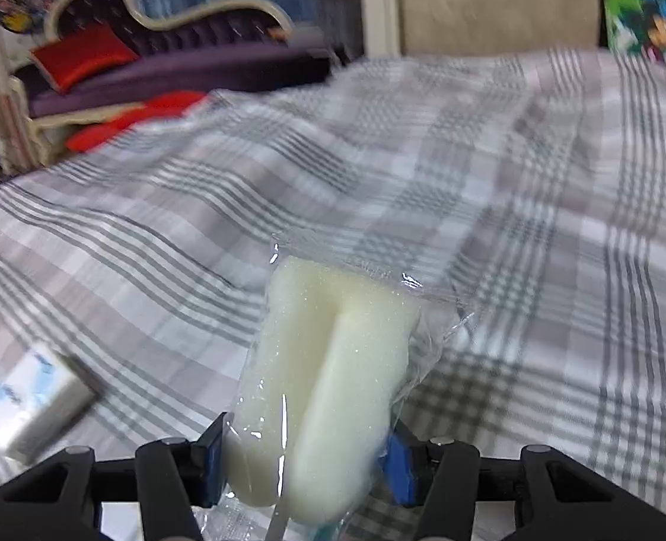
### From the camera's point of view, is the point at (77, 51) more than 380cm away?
No

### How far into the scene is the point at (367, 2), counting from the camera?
66.7cm

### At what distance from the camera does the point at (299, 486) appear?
10.7cm

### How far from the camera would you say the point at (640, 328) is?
24.0cm

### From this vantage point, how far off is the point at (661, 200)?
30.9cm

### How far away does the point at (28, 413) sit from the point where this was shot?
21.0cm

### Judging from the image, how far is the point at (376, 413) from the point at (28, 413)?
22.2cm

